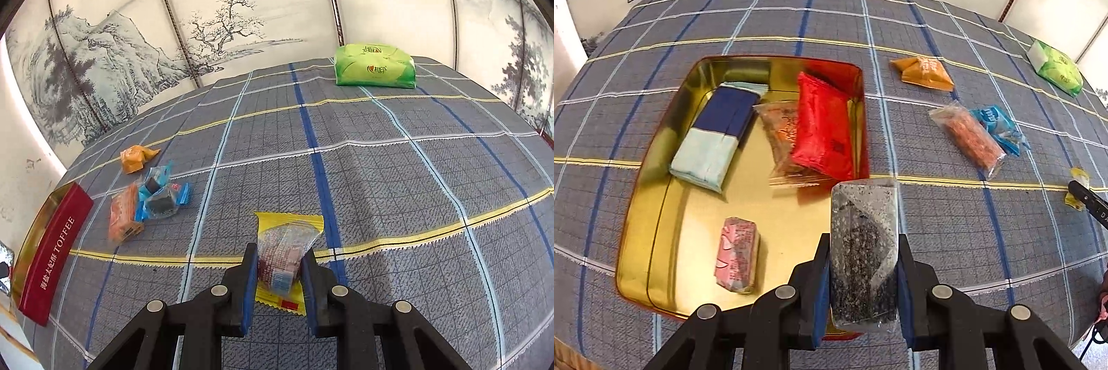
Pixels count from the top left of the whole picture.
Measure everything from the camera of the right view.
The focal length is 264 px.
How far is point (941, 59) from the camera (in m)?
0.375
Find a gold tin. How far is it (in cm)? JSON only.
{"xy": [652, 209], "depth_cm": 16.6}
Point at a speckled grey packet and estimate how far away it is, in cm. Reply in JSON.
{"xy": [862, 252], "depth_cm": 9.7}
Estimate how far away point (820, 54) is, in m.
0.324
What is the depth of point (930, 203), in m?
0.243
